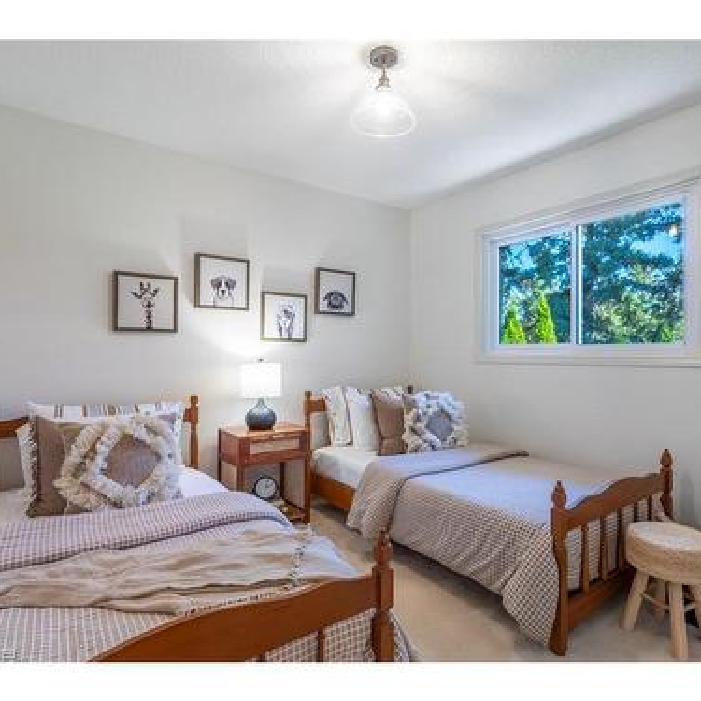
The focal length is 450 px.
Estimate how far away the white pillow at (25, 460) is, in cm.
202.1
